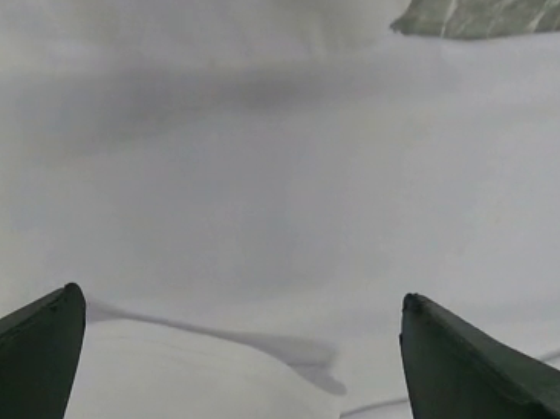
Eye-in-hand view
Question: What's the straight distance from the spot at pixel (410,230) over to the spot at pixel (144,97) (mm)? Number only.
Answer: 149

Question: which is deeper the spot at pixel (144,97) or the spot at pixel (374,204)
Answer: spot at pixel (374,204)

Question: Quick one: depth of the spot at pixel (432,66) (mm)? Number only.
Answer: 273

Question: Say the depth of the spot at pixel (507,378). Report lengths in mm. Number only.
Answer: 91

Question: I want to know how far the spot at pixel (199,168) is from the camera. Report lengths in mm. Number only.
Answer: 245

